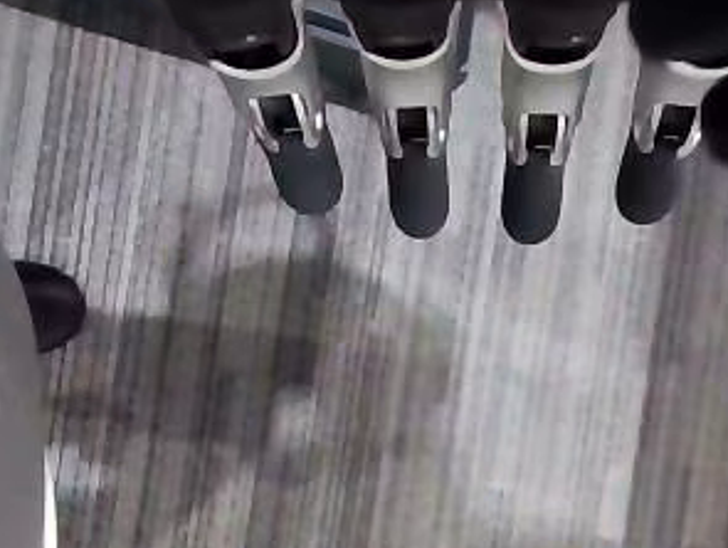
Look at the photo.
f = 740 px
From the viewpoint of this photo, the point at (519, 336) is 64.4 cm away.
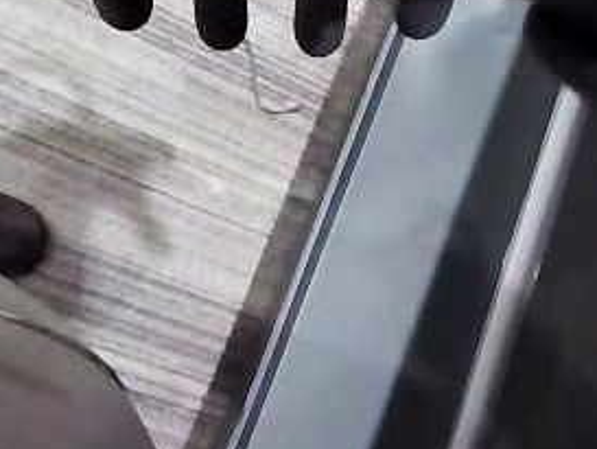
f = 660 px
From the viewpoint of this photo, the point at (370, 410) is 49.6 cm away.
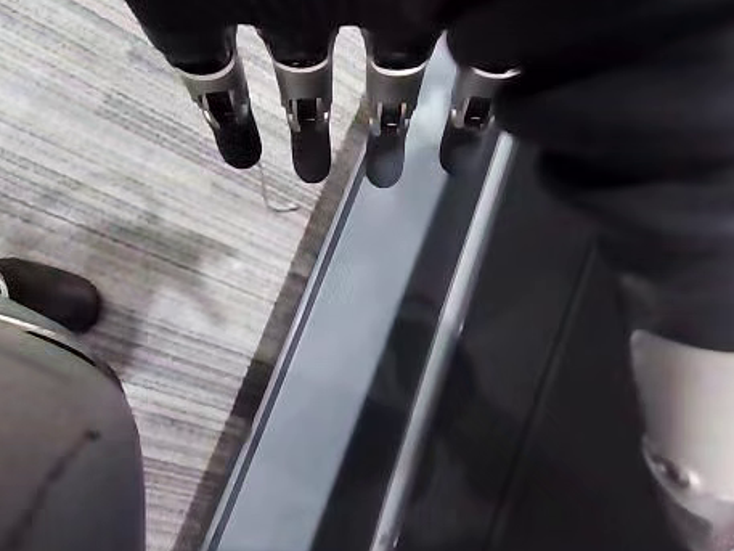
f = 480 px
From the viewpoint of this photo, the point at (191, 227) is 55.9 cm away.
